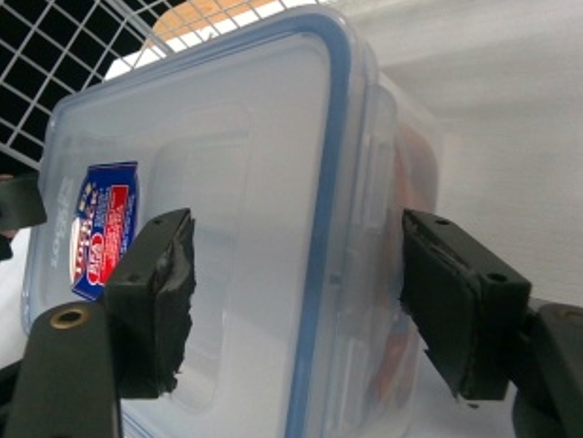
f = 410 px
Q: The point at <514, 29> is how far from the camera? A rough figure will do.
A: 165 millimeters.
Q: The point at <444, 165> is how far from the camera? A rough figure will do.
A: 157 millimeters.
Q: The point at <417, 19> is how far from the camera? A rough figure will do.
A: 198 millimeters.
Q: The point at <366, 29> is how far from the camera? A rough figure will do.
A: 217 millimeters.
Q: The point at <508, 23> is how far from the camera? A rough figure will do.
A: 168 millimeters.
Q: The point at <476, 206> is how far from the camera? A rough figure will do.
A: 144 millimeters.
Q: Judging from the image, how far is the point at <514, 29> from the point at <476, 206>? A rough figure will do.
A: 77 millimeters.
